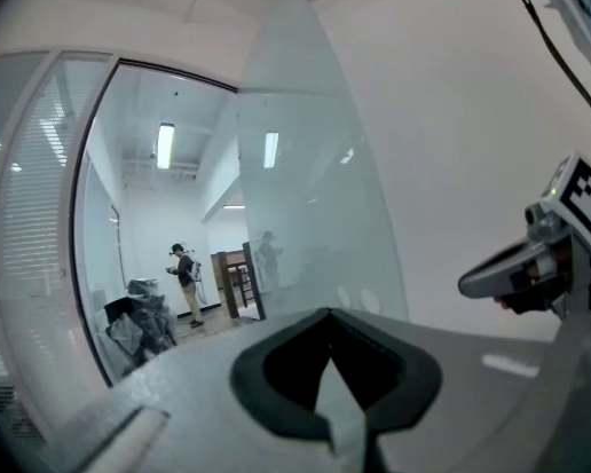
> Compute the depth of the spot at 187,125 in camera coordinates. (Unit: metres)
2.26
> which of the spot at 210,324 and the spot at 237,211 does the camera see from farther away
spot at 237,211
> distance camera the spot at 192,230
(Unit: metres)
3.49
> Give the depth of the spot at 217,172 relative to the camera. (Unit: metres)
2.54
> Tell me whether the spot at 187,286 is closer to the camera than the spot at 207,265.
yes
